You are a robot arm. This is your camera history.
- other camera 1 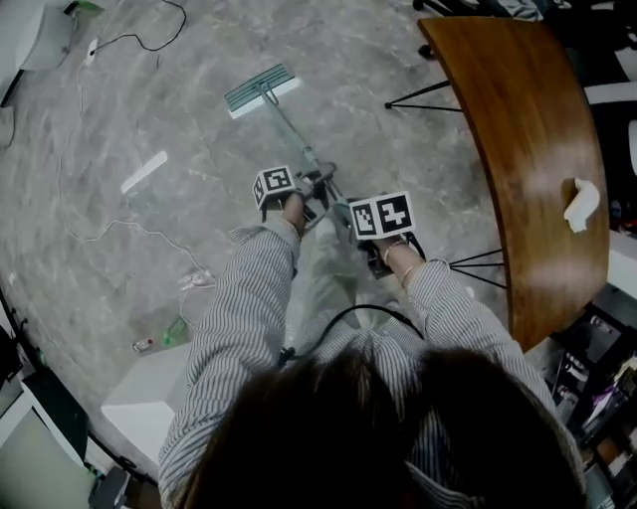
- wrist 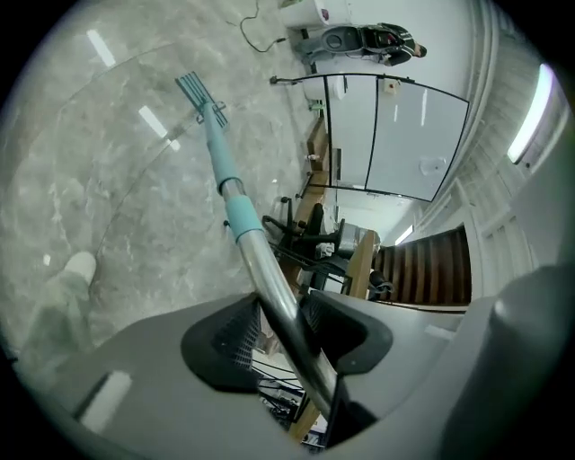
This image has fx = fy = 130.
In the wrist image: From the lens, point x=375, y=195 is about 321.8 cm away.
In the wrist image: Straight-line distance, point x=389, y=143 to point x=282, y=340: 164.5 cm.
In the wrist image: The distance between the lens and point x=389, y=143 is 101.2 cm.
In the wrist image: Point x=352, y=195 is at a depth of 354.9 cm.
